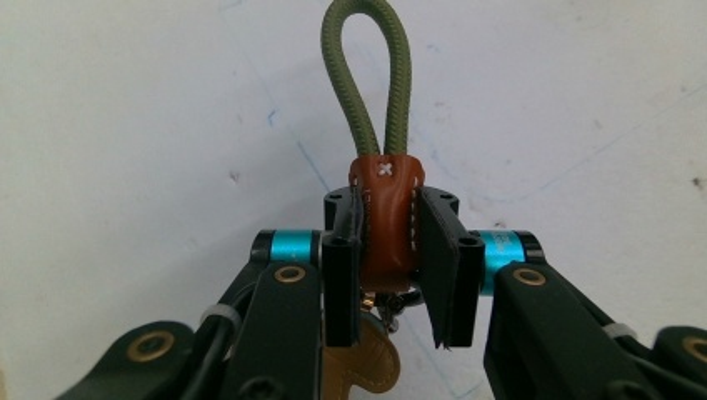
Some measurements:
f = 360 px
Can you tell how far the point at (19,184) is from the camera?
14.9 cm
Which is nearest the camera out of the leather keychain at (384,225) and the point at (706,224)?
The leather keychain at (384,225)
I'm checking: the point at (366,364) further than 20 cm from the camera? True or false?
False
